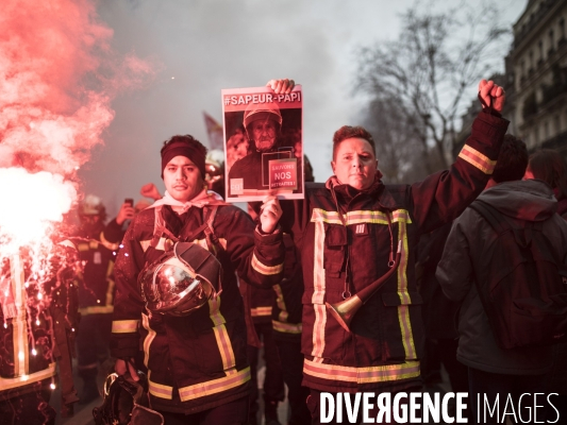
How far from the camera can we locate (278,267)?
3078 millimetres

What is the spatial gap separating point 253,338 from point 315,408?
654 millimetres

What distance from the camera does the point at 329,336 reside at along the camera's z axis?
295cm

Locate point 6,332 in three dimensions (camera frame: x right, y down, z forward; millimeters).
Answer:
(-1597, 691, 3147)

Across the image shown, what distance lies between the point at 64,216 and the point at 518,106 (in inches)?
2267

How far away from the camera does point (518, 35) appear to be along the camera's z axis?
52.3m

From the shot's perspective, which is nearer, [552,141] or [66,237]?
[66,237]

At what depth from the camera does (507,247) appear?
327 cm

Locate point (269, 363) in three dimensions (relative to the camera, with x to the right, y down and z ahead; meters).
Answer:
(-0.14, 1.48, 5.35)

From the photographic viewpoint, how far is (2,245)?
10.7 ft

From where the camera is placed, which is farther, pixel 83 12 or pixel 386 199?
pixel 83 12

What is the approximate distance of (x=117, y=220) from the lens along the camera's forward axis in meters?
5.80

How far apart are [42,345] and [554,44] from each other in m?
49.7

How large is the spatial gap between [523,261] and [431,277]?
6.54ft

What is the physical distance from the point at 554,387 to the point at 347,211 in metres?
1.88

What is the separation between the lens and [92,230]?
6.84 m

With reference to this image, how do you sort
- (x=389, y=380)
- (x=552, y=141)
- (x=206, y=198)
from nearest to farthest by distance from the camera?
(x=389, y=380), (x=206, y=198), (x=552, y=141)

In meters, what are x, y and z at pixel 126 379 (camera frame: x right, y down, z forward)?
(-0.94, 1.00, 3.26)

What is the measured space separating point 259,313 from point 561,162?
2883mm

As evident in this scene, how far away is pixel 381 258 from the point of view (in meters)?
3.01

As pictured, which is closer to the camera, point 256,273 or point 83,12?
point 256,273

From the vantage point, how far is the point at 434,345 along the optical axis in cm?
572

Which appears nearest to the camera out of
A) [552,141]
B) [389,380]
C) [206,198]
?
[389,380]
